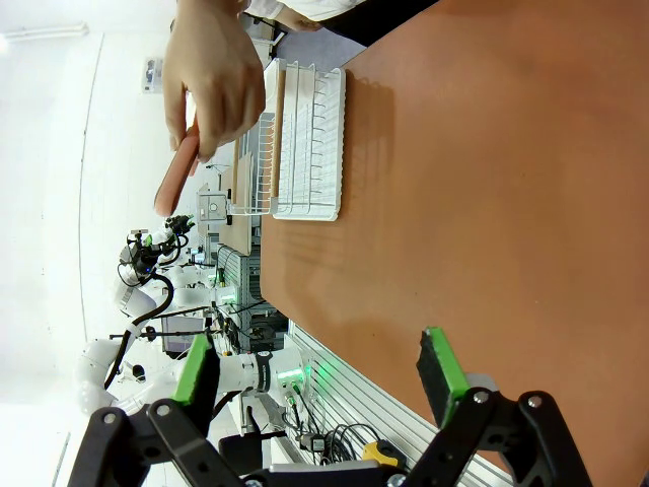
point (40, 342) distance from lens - 426.3 centimeters.
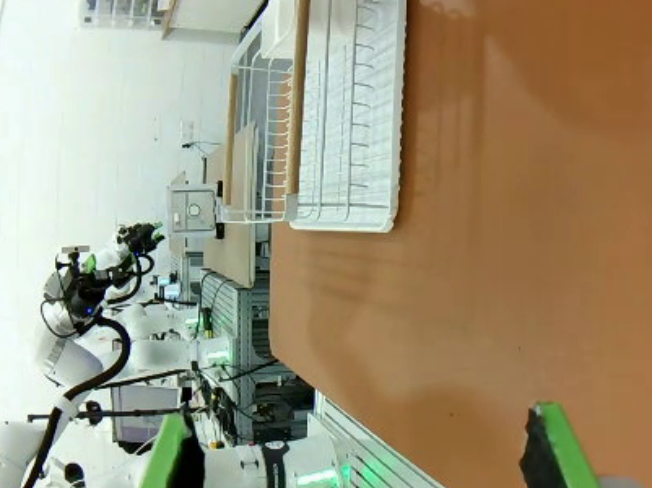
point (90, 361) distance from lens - 117.5 centimeters.
